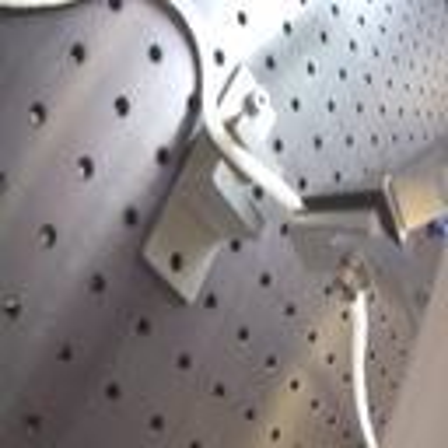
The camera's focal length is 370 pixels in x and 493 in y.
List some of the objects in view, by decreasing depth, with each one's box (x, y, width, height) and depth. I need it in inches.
1. metal angle bracket: [144, 66, 136, 238], 5.9 in
2. white cable: [164, 0, 137, 214], 5.9 in

